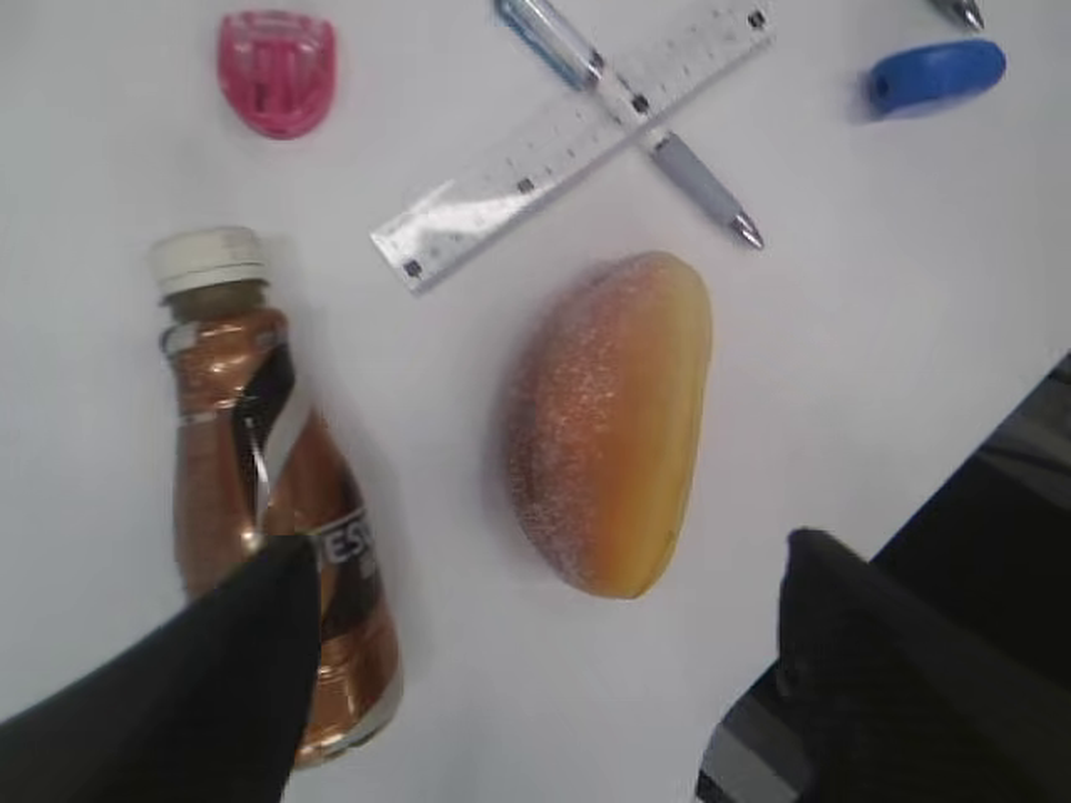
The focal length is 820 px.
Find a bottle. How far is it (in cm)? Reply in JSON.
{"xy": [261, 472], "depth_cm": 24.1}
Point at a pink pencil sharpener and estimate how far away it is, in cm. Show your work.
Location: (276, 54)
Edges: (218, 74), (335, 74)
Size in the image = 335 − 218 = 117 px
Physical size ≈ 3.8 cm
Distance from the camera = focal length × physical size ÷ size in the image = 820 × 3.8 ÷ 117 = 26.6 cm
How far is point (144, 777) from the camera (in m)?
0.070
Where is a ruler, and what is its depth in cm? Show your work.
Location: (571, 138)
Edges: (558, 101), (602, 162)
Size in the image = √((602 − 558)² + (162 − 101)²) = 75 px
Physical size ≈ 2.7 cm
Distance from the camera = focal length × physical size ÷ size in the image = 820 × 2.7 ÷ 75 = 29.5 cm
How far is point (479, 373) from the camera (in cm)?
30.1
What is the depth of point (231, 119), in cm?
28.6
